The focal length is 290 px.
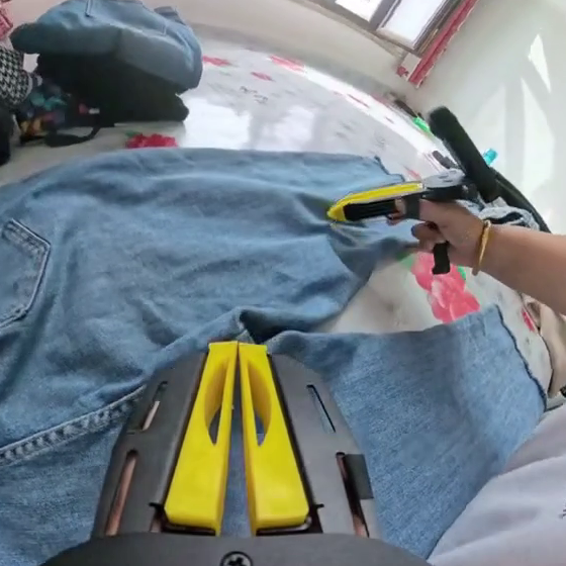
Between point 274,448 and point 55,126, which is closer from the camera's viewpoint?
point 274,448

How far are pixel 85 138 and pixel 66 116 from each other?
76 millimetres

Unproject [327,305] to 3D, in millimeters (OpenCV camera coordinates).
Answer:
(54, 26, 342)

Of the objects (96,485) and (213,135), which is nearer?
(96,485)

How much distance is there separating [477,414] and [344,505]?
0.446 meters

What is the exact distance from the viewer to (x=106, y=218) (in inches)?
10.98

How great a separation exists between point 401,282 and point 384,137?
2.838ft

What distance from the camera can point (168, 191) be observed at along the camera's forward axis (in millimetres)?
335

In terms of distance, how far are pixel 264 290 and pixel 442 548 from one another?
0.367 meters

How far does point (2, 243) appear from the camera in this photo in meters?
0.193

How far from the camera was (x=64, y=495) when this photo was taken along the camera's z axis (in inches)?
4.57

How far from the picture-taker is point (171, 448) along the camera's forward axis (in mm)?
64

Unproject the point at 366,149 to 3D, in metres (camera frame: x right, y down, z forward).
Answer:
(0.262, -0.418, 0.838)

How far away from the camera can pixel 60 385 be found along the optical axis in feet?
0.541

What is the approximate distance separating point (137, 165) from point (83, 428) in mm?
317

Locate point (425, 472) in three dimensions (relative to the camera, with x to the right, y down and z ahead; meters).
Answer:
(0.176, 0.207, 0.263)

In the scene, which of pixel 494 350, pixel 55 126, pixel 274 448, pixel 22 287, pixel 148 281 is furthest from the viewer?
pixel 494 350

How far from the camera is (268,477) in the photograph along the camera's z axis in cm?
6.1

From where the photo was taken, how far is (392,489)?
23.3 centimetres

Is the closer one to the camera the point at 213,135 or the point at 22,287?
the point at 22,287

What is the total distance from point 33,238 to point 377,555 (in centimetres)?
32.8

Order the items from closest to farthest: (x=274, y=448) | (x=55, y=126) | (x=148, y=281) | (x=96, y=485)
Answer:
(x=274, y=448)
(x=96, y=485)
(x=148, y=281)
(x=55, y=126)

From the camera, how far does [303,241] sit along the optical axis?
391 millimetres
